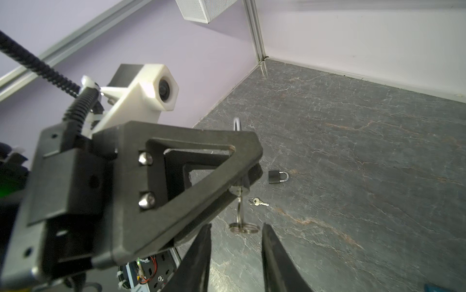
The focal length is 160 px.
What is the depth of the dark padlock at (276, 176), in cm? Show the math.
True span ≈ 5.2 cm
Endpoints: (268, 176), (288, 176)
Span in the image = 288 − 268 = 20 px
Depth = focal length × true span ÷ span in the image = 160 × 5.2 ÷ 20 = 41.6 cm
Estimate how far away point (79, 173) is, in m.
0.071
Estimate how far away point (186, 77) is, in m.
0.619
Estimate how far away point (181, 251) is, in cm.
41.5
